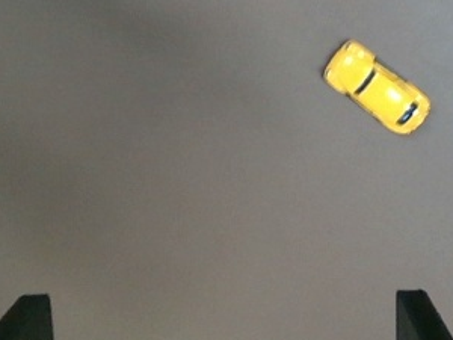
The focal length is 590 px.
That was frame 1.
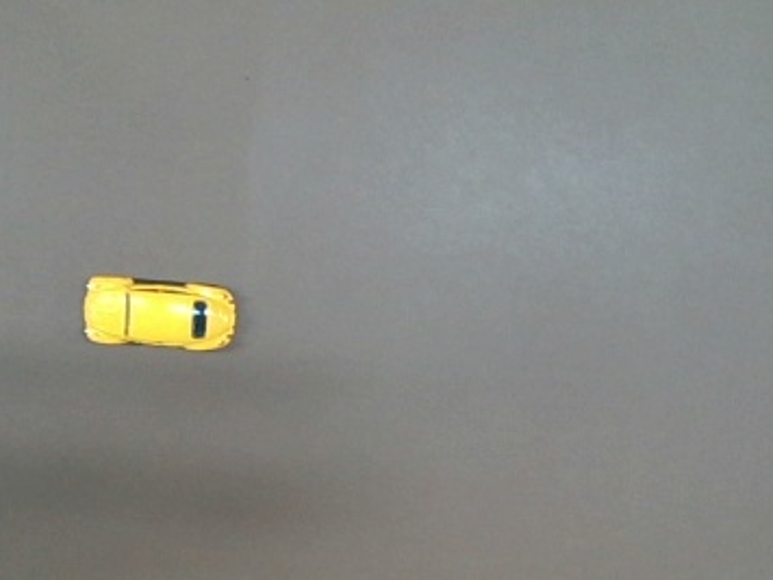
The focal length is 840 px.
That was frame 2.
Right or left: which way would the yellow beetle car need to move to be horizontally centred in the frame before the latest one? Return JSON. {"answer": "left"}
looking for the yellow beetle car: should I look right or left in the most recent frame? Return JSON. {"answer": "left"}
